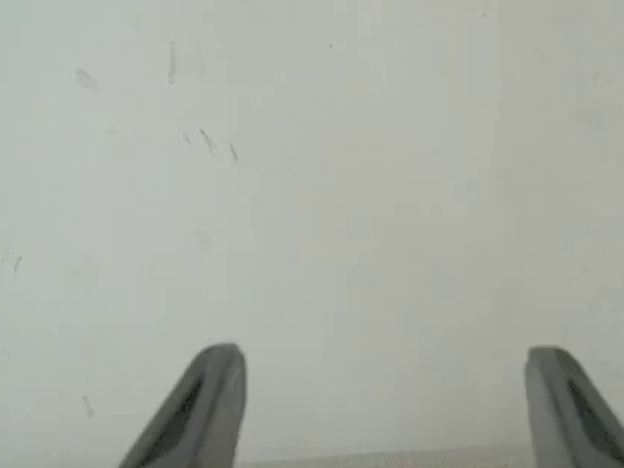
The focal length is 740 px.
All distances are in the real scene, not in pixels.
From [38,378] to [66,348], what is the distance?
3.8cm

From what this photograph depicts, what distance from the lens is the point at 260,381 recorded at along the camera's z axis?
0.598 metres

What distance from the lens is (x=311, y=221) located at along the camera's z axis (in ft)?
1.836

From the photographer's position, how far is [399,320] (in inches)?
22.67

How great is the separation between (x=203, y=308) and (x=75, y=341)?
0.349 feet

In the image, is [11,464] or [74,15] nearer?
[74,15]

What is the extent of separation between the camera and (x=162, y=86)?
21.28 inches

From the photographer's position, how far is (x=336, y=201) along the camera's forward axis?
553mm

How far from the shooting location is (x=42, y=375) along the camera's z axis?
0.612m

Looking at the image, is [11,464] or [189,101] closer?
[189,101]

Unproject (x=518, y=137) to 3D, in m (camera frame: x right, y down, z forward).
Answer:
(0.149, -0.070, 0.532)

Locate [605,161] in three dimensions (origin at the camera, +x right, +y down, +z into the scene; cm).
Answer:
(21.5, -5.4, 53.1)

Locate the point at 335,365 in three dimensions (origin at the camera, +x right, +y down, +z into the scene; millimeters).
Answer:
(18, 106, 590)

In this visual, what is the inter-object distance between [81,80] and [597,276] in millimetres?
406

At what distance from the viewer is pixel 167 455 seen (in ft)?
0.294

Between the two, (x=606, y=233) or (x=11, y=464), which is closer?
(x=606, y=233)

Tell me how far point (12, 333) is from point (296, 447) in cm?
24.2

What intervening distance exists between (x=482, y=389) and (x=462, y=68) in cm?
25.4

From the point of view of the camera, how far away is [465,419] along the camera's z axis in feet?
1.951

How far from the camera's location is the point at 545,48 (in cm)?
51.5

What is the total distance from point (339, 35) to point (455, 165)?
0.124 metres
